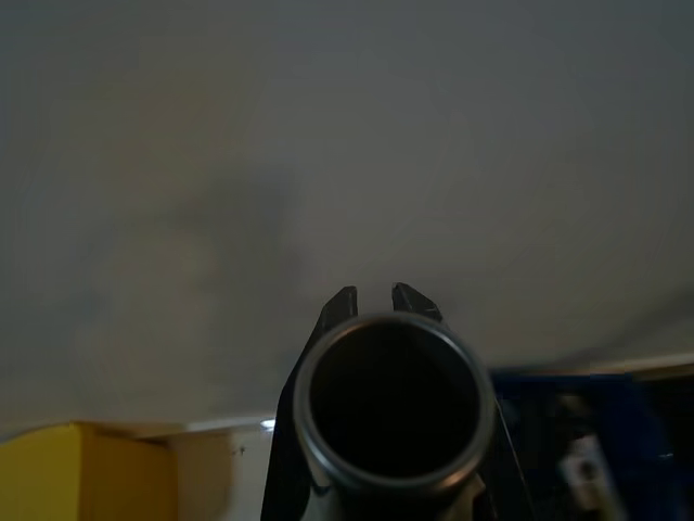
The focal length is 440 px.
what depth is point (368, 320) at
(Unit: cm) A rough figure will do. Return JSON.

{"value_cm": 6}

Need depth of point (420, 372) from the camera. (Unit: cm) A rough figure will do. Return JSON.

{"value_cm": 7}

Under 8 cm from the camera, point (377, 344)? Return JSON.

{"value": true}

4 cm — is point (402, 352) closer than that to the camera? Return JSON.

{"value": false}

